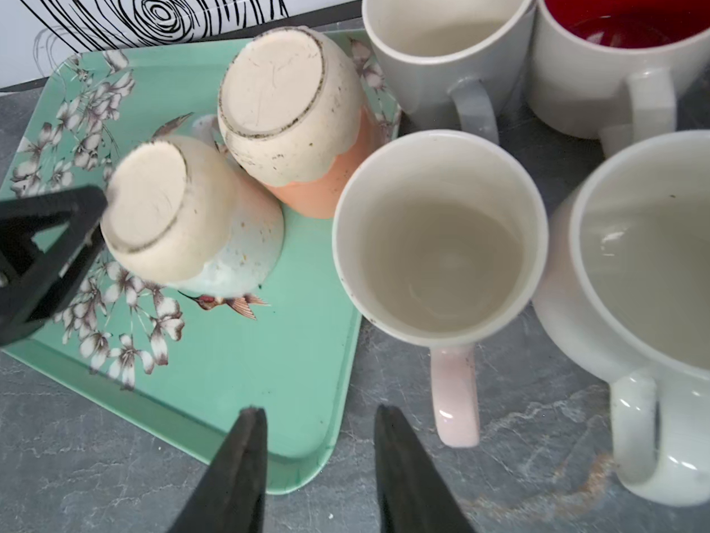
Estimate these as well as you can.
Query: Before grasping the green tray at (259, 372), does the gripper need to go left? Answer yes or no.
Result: Yes.
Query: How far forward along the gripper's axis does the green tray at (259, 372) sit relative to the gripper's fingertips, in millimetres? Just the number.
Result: 125
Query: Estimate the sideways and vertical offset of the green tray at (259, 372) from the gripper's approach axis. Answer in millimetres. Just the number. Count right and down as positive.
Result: (-44, 123)
